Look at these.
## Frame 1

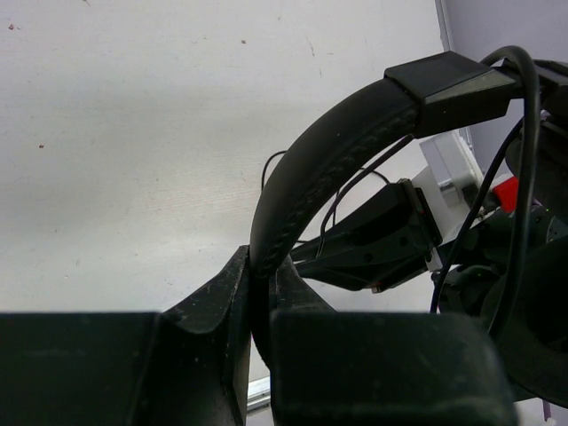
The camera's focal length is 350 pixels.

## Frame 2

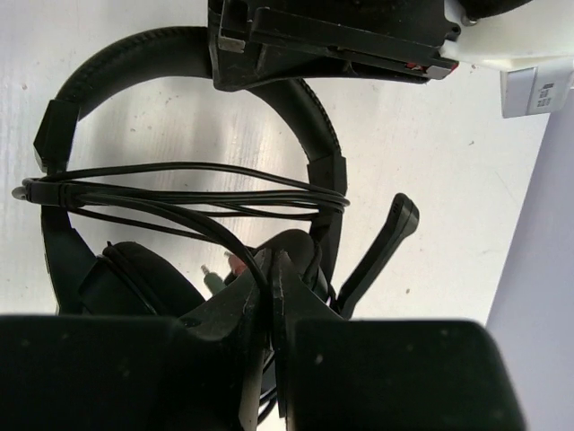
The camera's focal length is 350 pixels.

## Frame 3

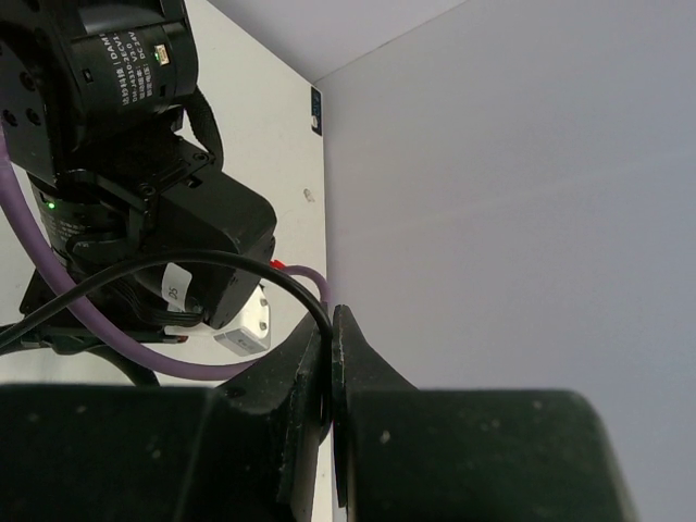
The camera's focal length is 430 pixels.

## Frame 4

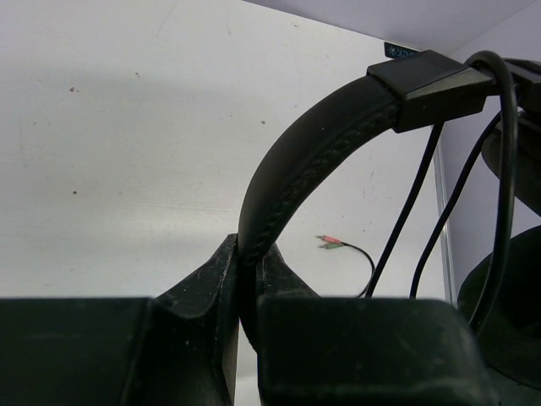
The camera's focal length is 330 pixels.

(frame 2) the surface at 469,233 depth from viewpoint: 49 centimetres
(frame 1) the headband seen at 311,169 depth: 10 centimetres
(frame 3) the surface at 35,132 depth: 16 centimetres
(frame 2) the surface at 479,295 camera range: 54 centimetres
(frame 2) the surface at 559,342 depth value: 50 centimetres
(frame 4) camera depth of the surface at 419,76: 9 centimetres
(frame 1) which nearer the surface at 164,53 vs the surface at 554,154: the surface at 554,154
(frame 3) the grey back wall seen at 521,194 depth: 66 centimetres
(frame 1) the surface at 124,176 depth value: 44 centimetres
